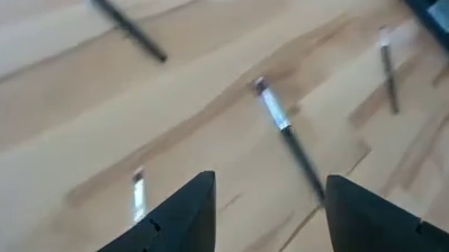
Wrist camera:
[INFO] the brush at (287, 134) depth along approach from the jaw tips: 22.3 cm
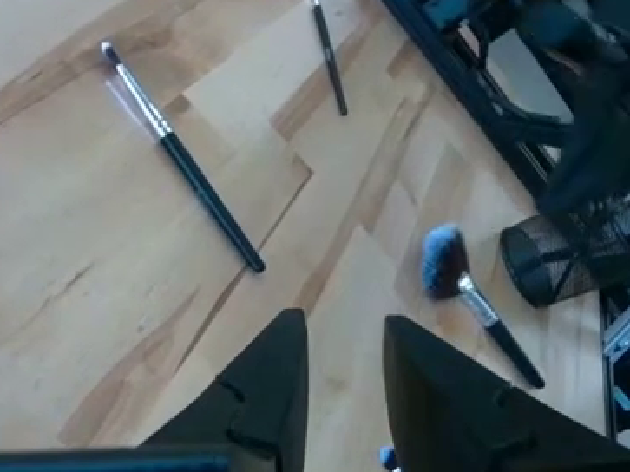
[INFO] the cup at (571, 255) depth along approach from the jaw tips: 35.4 cm
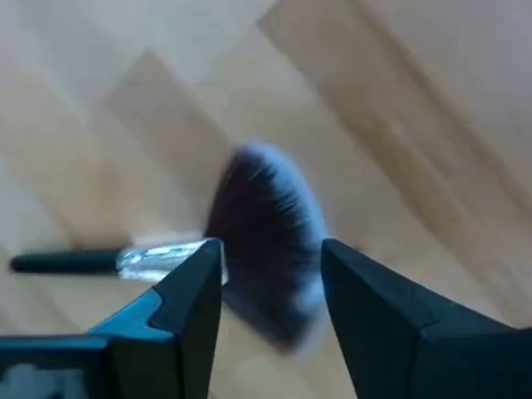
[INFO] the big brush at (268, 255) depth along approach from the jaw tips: 1.3 cm
